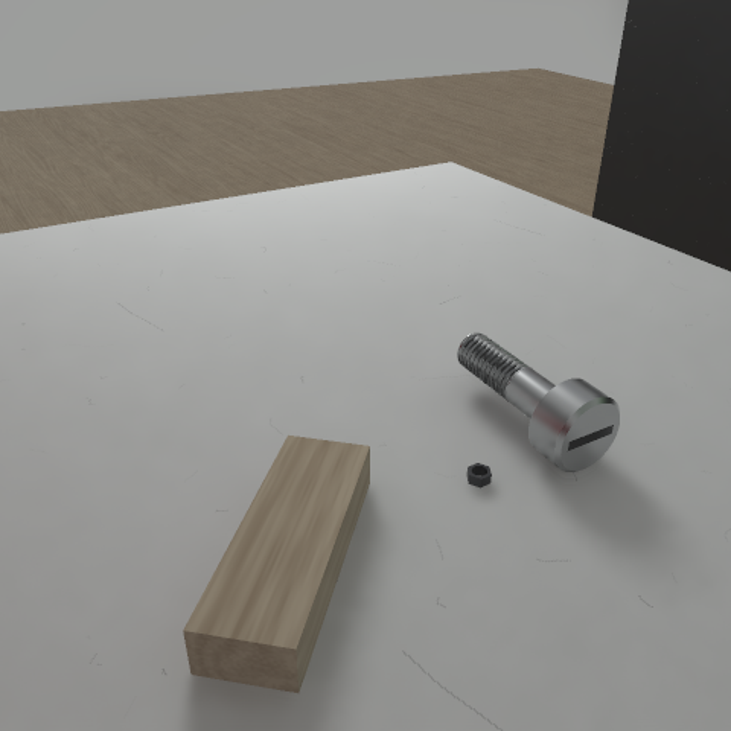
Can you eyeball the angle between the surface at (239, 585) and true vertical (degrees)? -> 90°
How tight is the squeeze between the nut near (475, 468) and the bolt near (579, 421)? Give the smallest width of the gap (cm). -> 2.2 centimeters
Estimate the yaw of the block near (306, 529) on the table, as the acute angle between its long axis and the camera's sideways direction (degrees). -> 77°
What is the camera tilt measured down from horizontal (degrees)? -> 31°
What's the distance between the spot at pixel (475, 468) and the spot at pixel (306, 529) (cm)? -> 8.9 centimeters
